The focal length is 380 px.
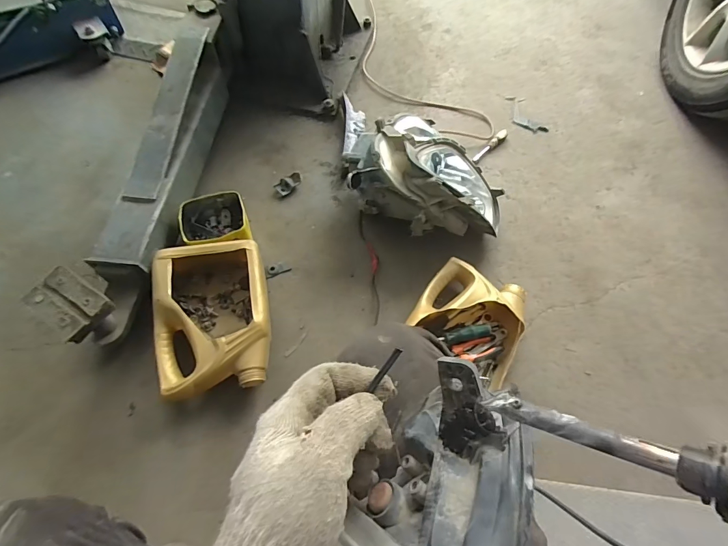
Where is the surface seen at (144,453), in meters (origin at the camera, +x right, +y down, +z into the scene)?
(-0.394, 0.325, 0.681)

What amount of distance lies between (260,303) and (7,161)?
2.660ft

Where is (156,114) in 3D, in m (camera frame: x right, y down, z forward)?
(-0.468, -0.358, 0.856)

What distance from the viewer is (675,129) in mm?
1177

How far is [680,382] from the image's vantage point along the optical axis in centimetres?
80.3

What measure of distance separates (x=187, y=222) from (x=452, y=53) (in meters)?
1.050

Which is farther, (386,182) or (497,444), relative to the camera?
(386,182)

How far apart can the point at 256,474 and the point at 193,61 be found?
3.228ft

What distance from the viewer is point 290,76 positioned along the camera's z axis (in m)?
1.077

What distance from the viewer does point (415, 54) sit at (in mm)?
1296

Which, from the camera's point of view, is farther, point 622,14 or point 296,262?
point 622,14

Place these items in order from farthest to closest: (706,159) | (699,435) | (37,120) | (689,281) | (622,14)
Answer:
(622,14) → (706,159) → (37,120) → (689,281) → (699,435)

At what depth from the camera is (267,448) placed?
0.200 meters

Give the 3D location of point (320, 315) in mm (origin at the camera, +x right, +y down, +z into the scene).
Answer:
(-94, 93, 827)

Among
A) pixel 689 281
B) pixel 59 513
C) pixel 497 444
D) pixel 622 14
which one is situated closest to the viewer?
pixel 497 444

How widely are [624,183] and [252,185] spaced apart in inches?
39.99

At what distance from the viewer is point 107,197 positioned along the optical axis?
96.9 cm

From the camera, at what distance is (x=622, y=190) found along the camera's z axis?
3.439ft

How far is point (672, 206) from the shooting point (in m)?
1.033

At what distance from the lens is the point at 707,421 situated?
30.18 inches

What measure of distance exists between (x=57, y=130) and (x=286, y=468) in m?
1.253

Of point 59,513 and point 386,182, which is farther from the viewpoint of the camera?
point 386,182

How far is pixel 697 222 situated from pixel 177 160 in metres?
1.321
